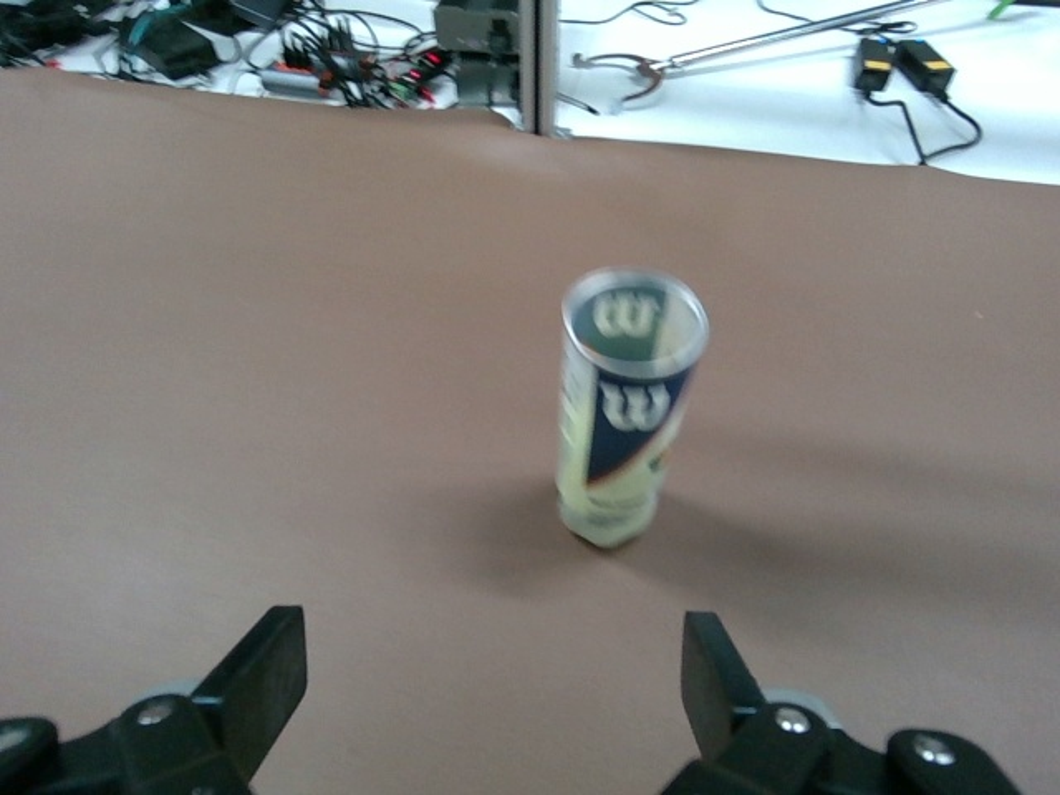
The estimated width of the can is 7.2 centimetres.
